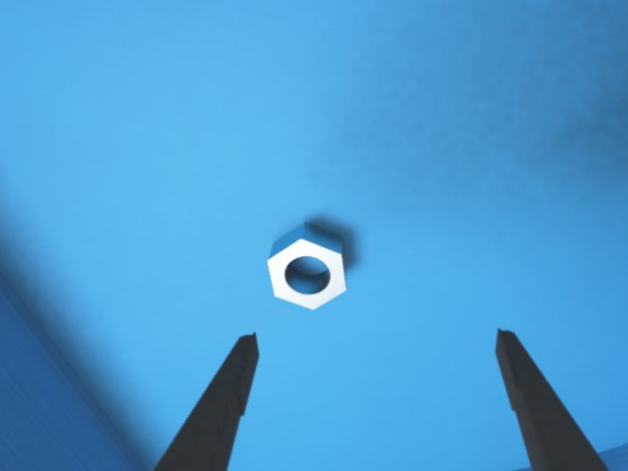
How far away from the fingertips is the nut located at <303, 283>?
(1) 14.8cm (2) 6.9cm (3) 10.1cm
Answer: 2
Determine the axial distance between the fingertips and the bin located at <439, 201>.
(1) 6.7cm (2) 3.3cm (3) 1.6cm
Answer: 1
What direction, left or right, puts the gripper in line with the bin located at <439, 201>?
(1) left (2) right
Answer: 2
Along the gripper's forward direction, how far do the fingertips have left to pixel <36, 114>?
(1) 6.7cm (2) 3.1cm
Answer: 1
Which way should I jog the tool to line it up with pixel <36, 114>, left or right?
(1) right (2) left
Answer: 2
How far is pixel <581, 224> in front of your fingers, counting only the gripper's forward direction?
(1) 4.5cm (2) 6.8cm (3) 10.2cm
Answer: 2
